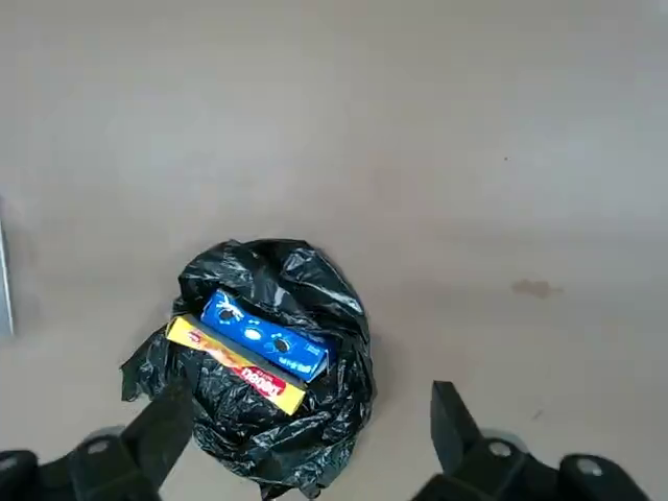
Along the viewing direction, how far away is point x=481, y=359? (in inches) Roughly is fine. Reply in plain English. Its depth is about 24 in.
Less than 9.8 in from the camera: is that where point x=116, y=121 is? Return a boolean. false
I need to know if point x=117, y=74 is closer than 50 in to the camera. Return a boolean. true
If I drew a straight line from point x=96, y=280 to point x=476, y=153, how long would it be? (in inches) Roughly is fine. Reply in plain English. Looks like 24 in.
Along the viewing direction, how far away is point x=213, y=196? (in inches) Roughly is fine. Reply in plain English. About 23 in from the camera.
